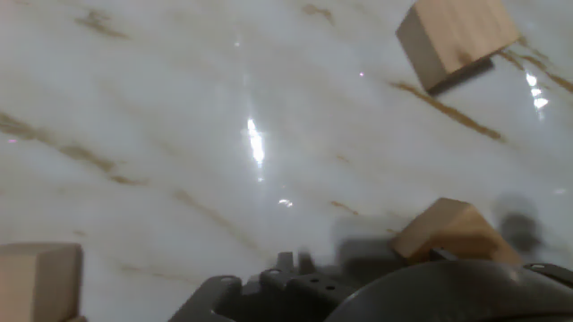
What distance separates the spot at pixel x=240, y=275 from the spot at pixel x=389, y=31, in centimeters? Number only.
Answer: 20.8
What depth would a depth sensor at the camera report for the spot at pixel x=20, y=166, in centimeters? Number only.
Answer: 29.8
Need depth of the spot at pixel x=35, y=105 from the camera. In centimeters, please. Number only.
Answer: 30.0
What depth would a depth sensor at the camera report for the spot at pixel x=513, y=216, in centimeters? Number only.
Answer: 28.9
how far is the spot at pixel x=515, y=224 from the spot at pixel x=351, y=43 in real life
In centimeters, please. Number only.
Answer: 17.5
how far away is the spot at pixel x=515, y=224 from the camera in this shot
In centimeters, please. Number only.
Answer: 28.8
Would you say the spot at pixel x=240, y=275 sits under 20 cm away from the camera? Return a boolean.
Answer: false
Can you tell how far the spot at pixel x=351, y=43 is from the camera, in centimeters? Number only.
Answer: 29.9
